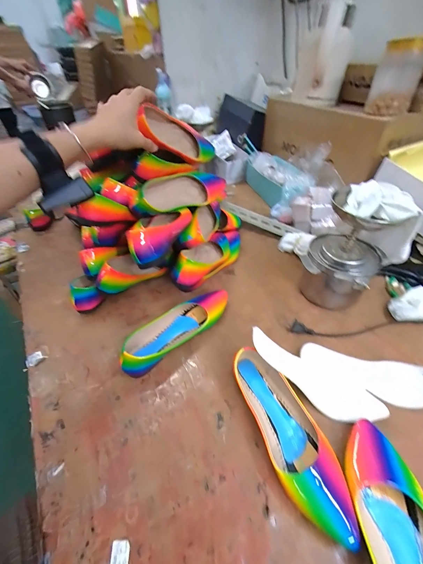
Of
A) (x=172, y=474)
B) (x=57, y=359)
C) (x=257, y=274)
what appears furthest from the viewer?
(x=257, y=274)

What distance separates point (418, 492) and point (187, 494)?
28.6cm

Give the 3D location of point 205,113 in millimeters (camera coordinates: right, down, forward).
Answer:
(-23, -594, 853)

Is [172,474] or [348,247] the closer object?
[172,474]

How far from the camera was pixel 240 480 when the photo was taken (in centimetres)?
32.6

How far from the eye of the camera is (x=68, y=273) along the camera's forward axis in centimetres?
63.8

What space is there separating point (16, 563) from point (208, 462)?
0.283m

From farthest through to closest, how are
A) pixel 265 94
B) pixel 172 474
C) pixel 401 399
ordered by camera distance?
pixel 265 94
pixel 401 399
pixel 172 474

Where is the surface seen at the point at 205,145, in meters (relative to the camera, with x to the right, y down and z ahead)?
(-0.014, -0.306, 0.542)

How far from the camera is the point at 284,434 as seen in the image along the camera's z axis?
360 mm

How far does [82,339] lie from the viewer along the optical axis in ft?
1.641

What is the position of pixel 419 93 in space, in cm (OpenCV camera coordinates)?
(52.3, -47.4, 60.6)

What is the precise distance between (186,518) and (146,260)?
35.7cm

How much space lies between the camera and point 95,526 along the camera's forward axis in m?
0.298

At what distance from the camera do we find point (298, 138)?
0.939m

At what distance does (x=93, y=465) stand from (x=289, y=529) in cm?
26.9

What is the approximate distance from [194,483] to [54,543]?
17.4 centimetres

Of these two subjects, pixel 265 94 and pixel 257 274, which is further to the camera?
pixel 265 94

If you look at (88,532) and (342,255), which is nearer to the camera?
(88,532)

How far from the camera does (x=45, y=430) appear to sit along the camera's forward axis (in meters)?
0.378

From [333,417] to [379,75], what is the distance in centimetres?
80.3

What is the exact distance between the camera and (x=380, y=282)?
57.7 centimetres

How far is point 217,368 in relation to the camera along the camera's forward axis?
444 millimetres
